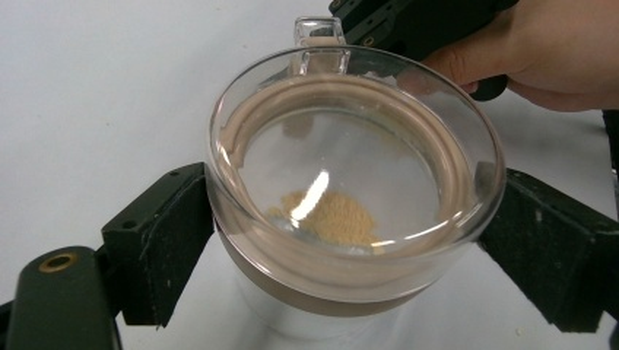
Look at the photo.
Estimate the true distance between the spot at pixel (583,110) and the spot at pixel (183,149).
About 9.3 inches.

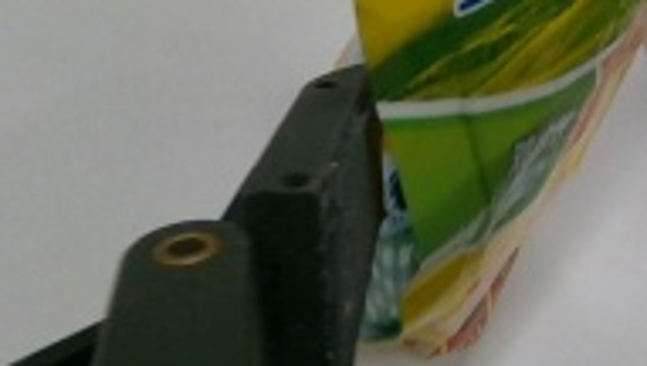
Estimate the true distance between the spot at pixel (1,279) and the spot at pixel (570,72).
About 6.2 inches.

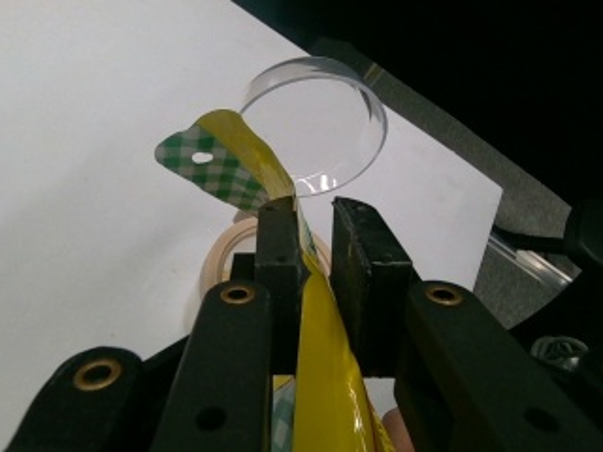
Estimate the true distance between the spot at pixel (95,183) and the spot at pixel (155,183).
About 1.8 inches.

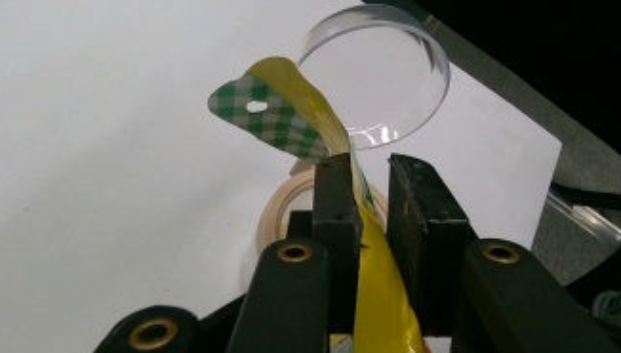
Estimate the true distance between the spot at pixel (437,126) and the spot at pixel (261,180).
About 7.3 inches.

